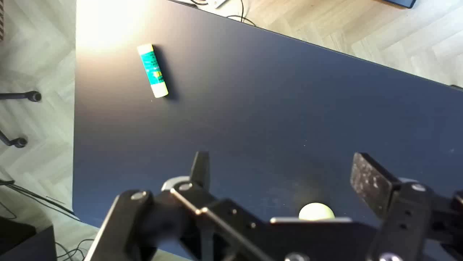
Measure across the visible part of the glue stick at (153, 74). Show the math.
Physical size ≈ 11.4 cm
Edges: (144, 45), (161, 96)
Apparent size = √((161 − 144)² + (96 − 45)²) = 54 px
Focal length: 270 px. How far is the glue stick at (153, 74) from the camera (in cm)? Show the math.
Distance from the camera = focal length × physical size ÷ apparent size = 270 × 11.4 ÷ 54 = 57.0 cm
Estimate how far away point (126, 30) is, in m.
0.594
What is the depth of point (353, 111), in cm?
57.4
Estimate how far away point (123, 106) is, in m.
0.669
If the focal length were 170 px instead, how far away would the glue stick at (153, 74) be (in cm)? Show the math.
Distance from the camera = focal length × physical size ÷ apparent size = 170 × 11.4 ÷ 54 = 35.9 cm
